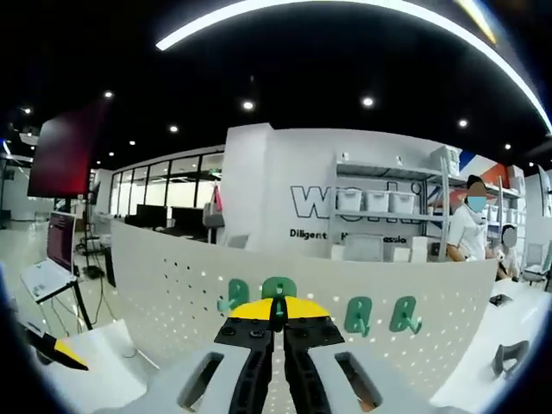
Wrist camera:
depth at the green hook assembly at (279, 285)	4.7 inches
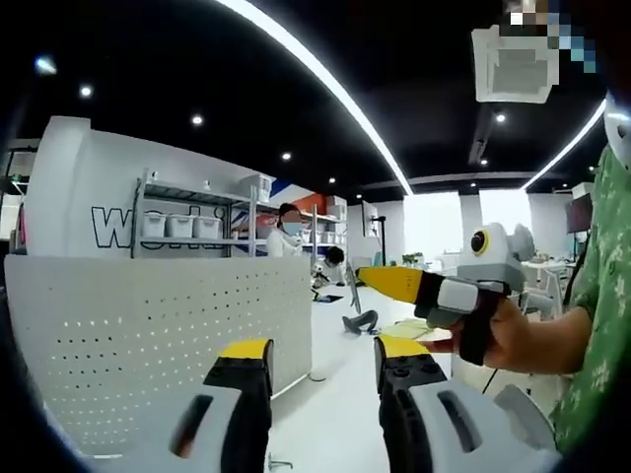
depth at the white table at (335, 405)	15.5 inches
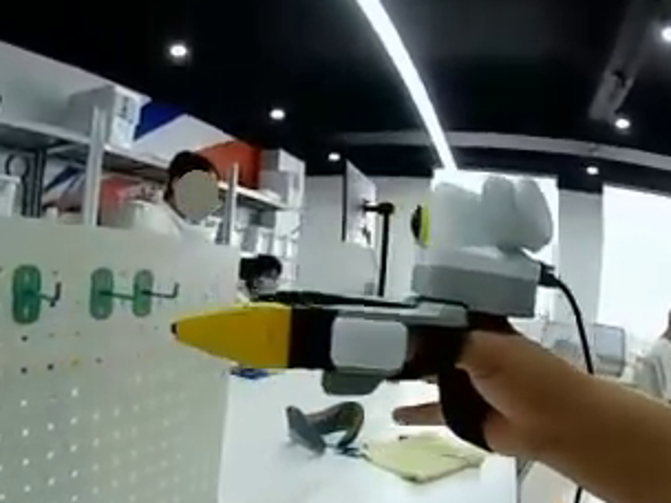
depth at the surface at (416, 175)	250.9 inches
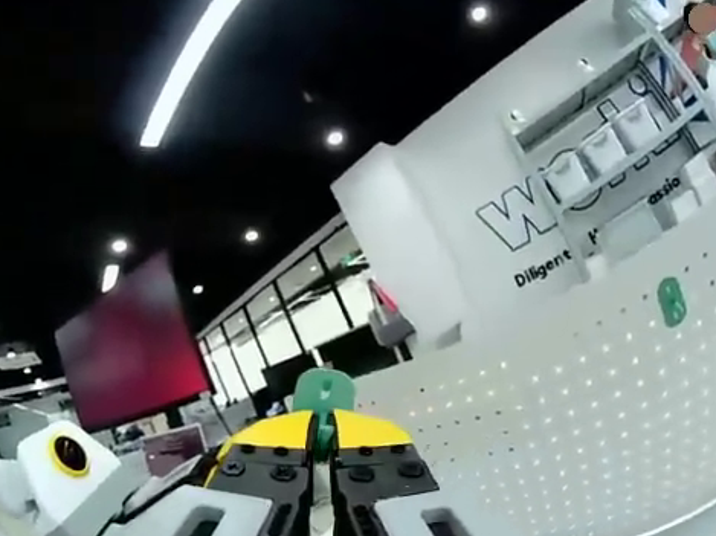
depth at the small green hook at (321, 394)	5.0 inches
